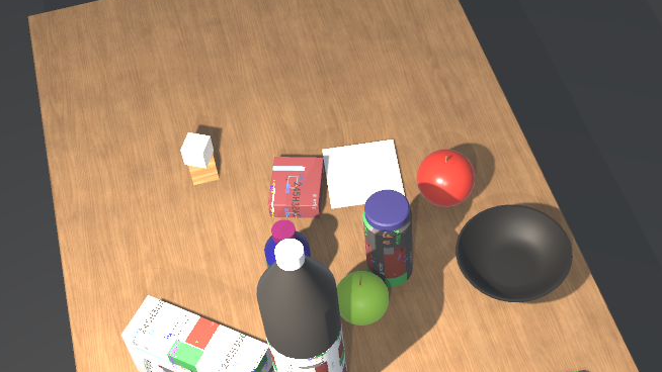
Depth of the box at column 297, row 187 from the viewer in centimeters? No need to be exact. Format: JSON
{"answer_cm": 151}
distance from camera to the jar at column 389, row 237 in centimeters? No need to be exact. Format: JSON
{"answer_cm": 134}
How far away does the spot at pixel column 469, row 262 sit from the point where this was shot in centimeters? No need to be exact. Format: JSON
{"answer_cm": 143}
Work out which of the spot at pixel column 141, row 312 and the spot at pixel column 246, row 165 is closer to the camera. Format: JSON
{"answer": "spot at pixel column 141, row 312"}
